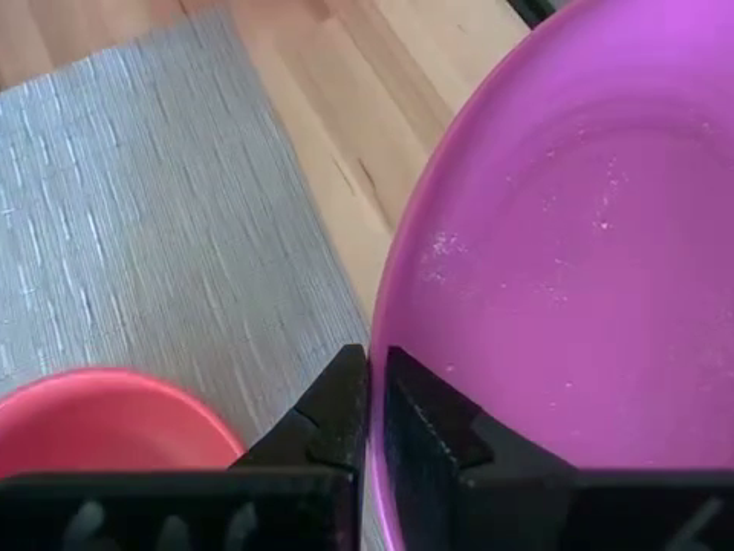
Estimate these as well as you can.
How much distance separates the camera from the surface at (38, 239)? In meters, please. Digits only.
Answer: 0.276
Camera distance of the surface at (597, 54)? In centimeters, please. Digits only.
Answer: 12.7
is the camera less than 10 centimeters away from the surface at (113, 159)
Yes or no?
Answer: no
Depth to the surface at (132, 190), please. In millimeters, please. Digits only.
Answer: 283
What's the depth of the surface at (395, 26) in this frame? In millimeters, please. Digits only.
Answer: 318
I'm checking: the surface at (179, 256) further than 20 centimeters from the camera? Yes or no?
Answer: yes
